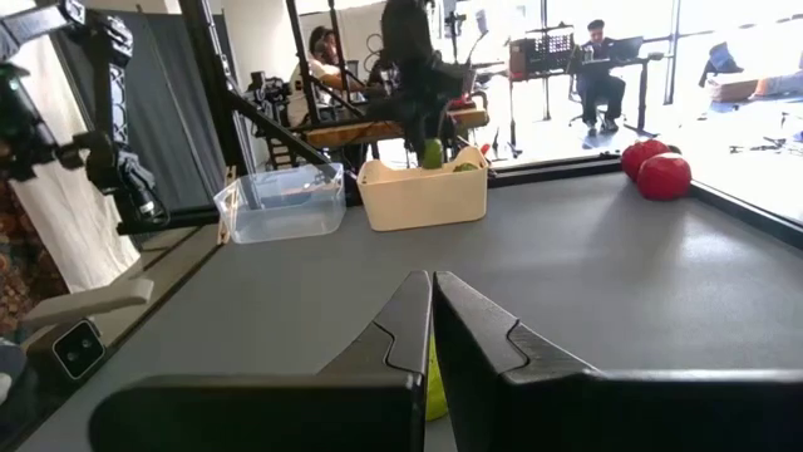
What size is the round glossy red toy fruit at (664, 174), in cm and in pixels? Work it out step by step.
Actual span ≈ 6.4 cm
Endpoints: (664, 153), (664, 200)
Span in pixels = 200 - 153 = 47 px
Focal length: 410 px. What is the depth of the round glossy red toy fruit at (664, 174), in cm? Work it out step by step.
Distance = focal length × actual span / span in pixels = 410 × 6.4 / 47 = 55.8 cm
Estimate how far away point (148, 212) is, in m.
0.619
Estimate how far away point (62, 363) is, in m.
0.362
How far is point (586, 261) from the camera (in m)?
0.457
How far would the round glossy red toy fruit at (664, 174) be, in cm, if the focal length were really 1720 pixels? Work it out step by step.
Distance = focal length × actual span / span in pixels = 1720 × 6.4 / 47 = 234.2 cm
